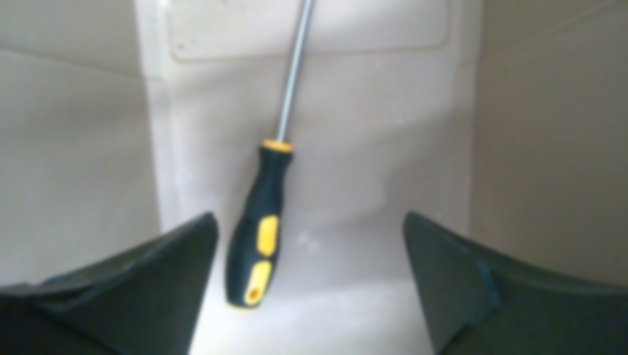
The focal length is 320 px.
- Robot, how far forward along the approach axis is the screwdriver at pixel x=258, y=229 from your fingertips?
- 1.4 centimetres
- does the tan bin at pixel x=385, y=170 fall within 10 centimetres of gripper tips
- Yes
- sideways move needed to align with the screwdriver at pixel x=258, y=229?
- 3.1 centimetres to the left
